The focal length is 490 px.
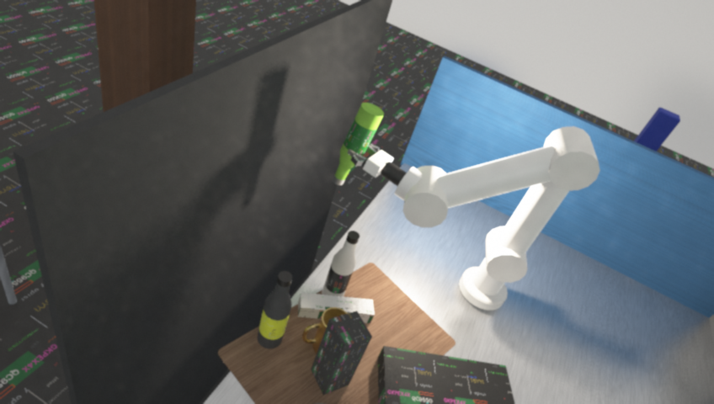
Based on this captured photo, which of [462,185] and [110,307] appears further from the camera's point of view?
[462,185]

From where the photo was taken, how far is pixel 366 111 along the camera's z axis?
46.63 inches

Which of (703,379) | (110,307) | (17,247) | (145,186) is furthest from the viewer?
(17,247)

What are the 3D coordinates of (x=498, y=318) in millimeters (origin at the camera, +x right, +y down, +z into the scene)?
(410, 337, 1429)

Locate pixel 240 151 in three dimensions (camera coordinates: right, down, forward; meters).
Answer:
(-0.278, -0.119, 1.178)

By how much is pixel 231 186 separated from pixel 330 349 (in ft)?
1.543

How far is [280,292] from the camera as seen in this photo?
41.51 inches

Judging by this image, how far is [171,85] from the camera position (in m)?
0.856

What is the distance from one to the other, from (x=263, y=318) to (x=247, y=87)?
1.676 feet

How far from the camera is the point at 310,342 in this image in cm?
117.5

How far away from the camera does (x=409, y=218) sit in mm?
1205

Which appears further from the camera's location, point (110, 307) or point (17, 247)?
point (17, 247)

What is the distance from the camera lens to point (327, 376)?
108.1cm

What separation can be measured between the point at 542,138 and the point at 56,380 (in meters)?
1.913

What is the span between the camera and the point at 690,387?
142.0cm

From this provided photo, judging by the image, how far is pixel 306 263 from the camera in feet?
7.661

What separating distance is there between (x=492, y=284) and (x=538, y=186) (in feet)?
1.131

